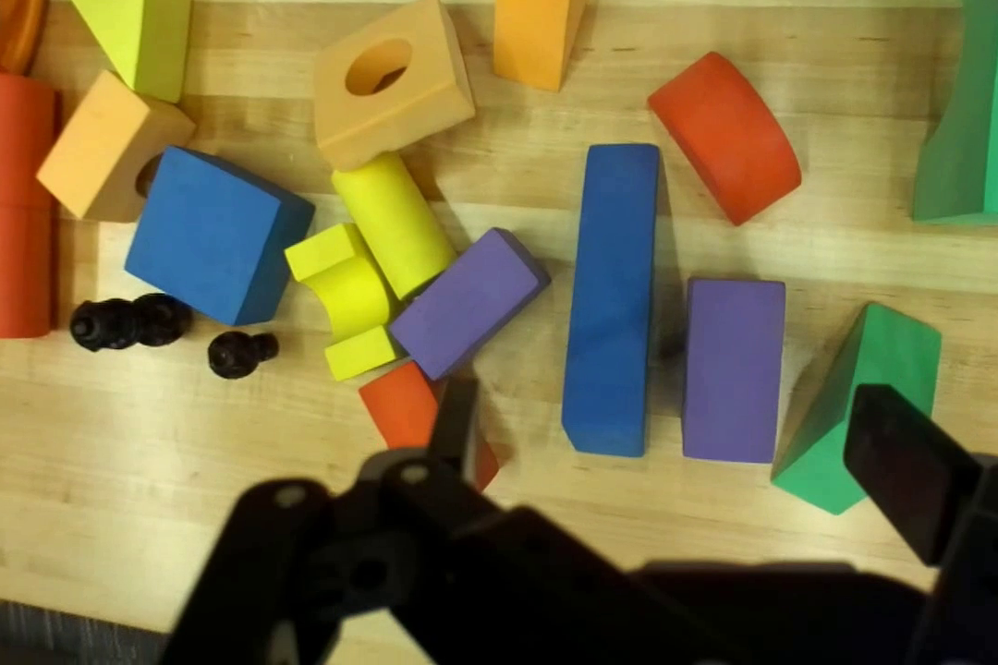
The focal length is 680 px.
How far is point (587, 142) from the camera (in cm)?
35.6
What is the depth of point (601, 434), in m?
0.309
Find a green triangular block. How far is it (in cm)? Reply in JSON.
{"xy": [137, 26], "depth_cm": 35.8}
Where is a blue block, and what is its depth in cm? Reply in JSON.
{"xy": [223, 220], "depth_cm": 36.2}
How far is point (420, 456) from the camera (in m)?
0.119
